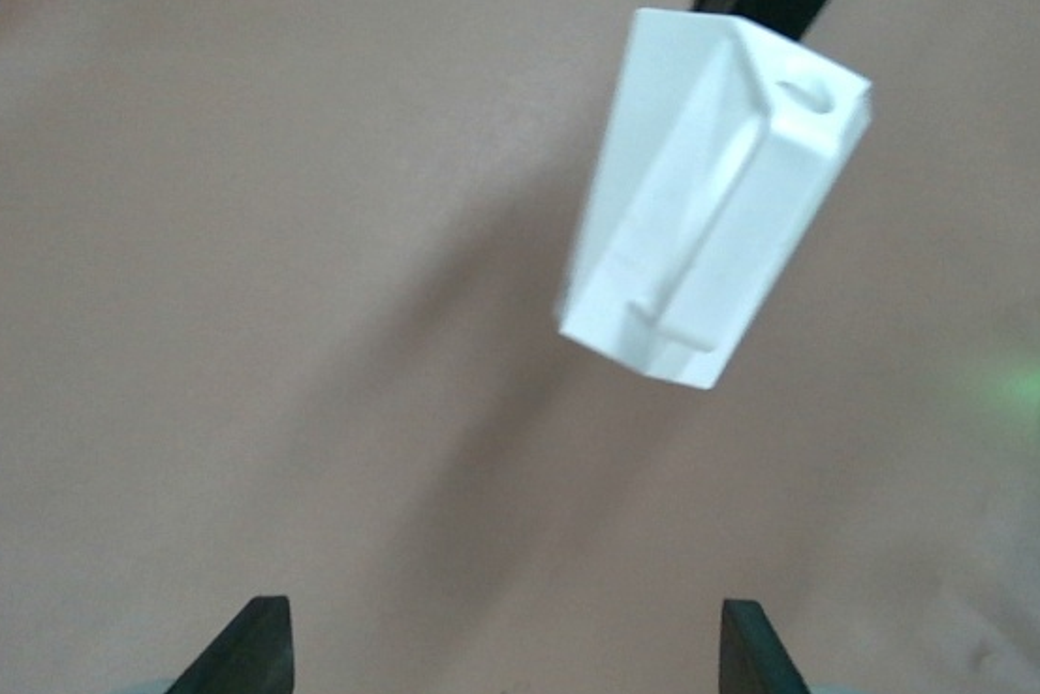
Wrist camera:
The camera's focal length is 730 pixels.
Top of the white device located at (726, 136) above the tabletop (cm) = 41.3
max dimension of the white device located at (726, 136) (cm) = 12.1
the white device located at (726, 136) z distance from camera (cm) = 23.1
